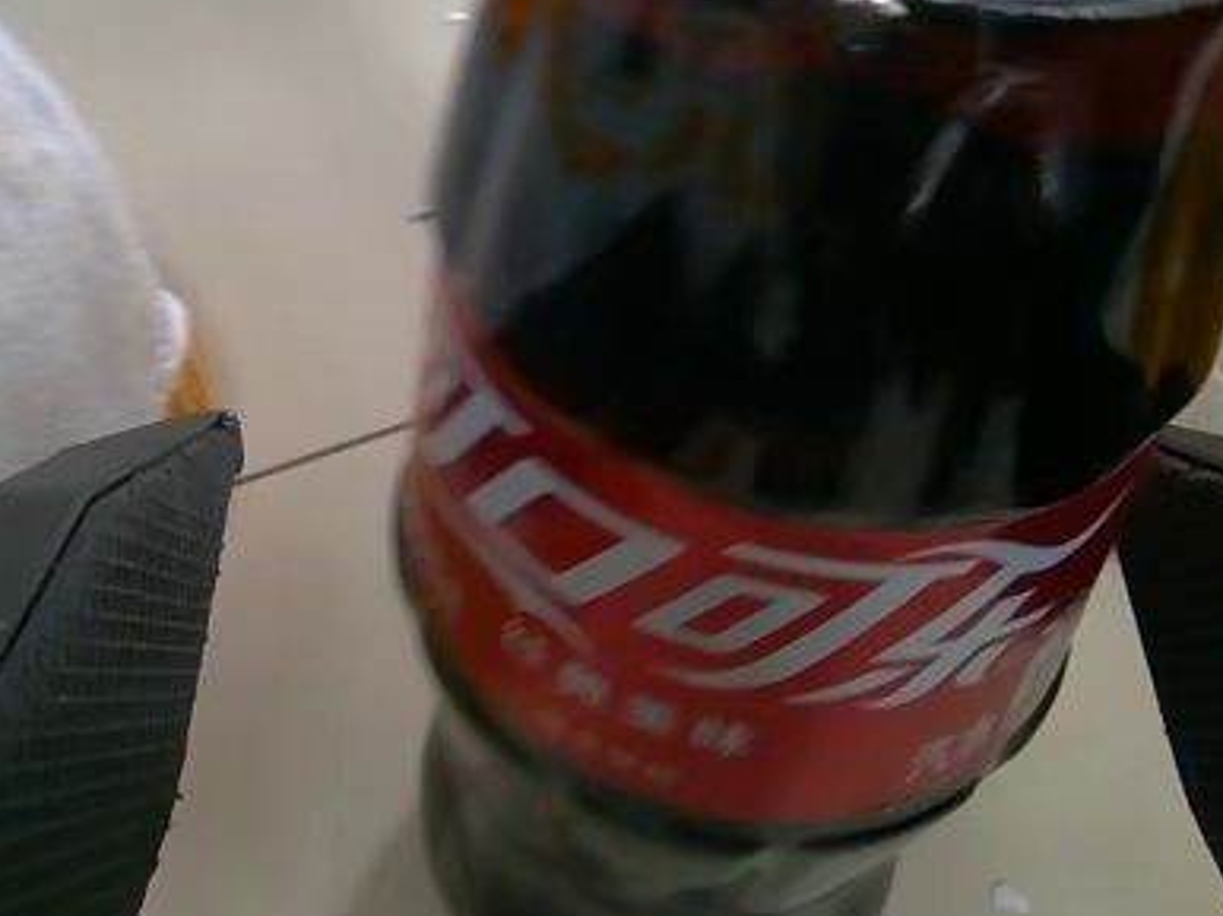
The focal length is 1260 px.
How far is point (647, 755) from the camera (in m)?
0.086
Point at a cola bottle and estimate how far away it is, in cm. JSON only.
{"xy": [787, 473], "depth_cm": 7.0}
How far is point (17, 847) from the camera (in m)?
0.063
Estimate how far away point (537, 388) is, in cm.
7.5
